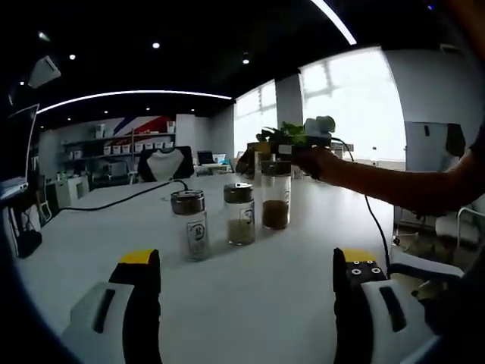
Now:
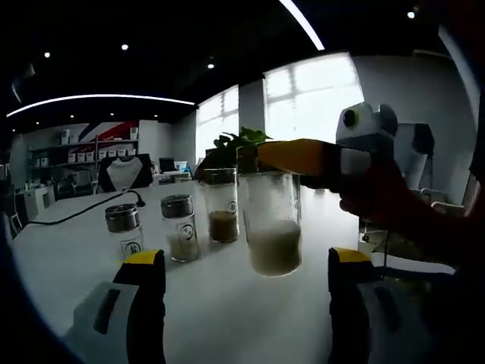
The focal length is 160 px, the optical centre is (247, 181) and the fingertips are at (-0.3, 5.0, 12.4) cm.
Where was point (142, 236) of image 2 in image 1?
[205, 220]
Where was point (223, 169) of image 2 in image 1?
[278, 161]
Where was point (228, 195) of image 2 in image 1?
[282, 185]
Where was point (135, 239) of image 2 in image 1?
[201, 221]
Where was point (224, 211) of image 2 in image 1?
[278, 200]
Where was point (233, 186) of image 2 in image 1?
[287, 178]
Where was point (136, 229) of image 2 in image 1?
[201, 213]
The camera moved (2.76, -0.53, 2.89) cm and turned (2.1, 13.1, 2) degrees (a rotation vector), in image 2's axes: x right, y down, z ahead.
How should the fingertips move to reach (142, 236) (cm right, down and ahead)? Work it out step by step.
In image 1: (205, 220)
Lens distortion: too large to triangulate
Depth ≈ 14.7 cm
Right of the camera ≈ -12.2 cm
Down from the camera ≈ 6.3 cm
From the fingertips = (right, down, depth) - fingertips = (-12.2, 6.3, 14.7) - (-0.3, 5.0, 12.4) = (-11.9, 1.3, 2.3) cm
Between the fingers? no
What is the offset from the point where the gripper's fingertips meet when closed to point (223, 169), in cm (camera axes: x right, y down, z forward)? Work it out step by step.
In image 1: (278, 161)
Lens distortion: too large to triangulate
Depth ≈ 24.6 cm
Right of the camera = (x - centre x) × depth / focal length = (223 - 247) × 24.6 / 160 = -3.7 cm
Down from the camera = (y - centre y) × depth / focal length = (169 - 181) × 24.6 / 160 = -1.8 cm
From the fingertips = (right, down, depth) - fingertips = (-3.7, -1.8, 24.6) - (-0.3, 5.0, 12.4) = (-3.4, -6.8, 12.2) cm
Between the fingers? no
